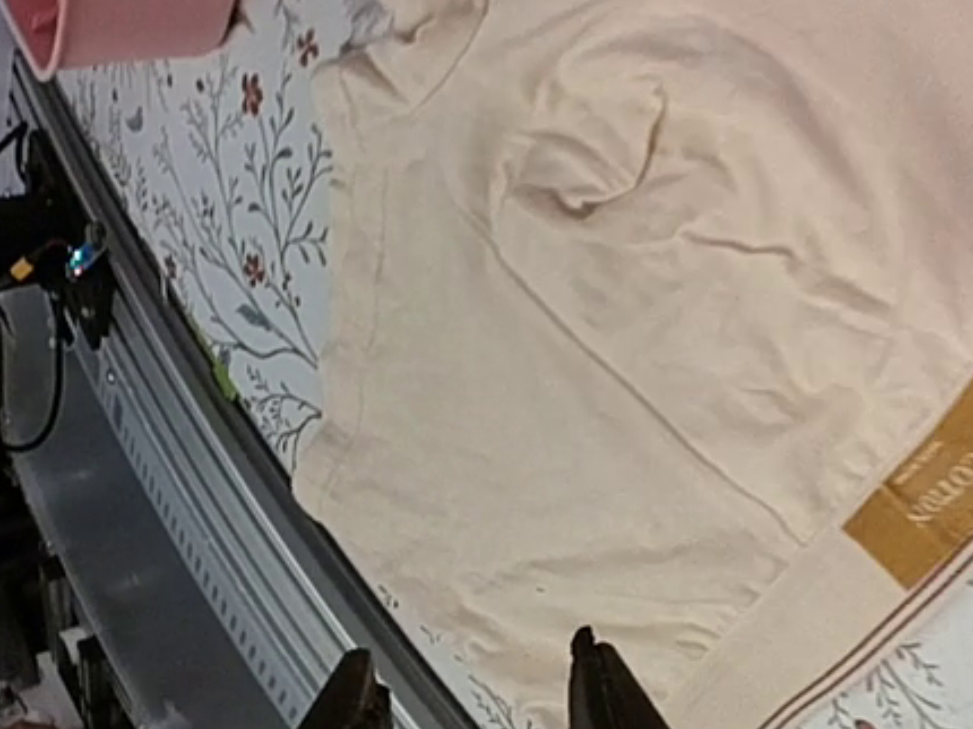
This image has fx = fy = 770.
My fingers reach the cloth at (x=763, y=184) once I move 68 mm to the right, 35 mm up and 101 mm forward.
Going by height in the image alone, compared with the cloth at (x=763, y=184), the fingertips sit lower.
